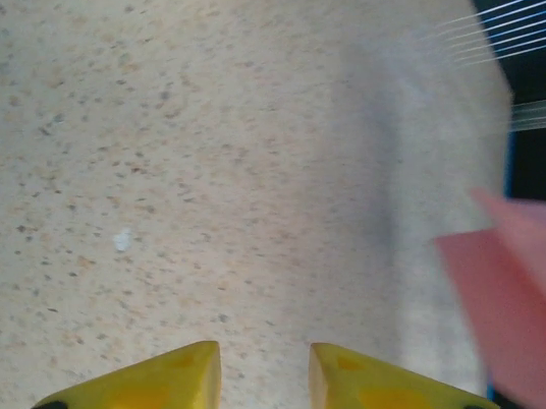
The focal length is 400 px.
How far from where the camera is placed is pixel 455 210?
0.497 meters

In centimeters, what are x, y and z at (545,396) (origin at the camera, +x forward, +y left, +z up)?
(23.0, -15.8, -11.2)

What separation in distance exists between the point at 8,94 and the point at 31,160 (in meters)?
0.024

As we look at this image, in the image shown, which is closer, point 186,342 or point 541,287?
point 186,342

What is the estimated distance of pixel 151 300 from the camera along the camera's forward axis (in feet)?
0.590

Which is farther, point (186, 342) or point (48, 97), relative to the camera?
point (186, 342)

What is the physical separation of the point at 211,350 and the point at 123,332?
10.4cm

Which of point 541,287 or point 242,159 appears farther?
point 541,287

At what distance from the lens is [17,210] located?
0.140 metres

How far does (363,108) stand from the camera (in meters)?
0.327

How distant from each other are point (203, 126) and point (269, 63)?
0.225 ft

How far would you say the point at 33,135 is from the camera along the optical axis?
0.473 feet

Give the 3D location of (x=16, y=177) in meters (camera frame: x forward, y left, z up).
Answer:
(0.140, 0.093, 0.010)

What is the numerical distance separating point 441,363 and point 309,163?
335 mm

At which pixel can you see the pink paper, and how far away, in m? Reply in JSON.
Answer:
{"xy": [524, 310], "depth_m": 0.250}

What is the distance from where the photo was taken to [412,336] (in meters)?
0.400

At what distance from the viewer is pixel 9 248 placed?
138 millimetres

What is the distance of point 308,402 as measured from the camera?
0.883 feet
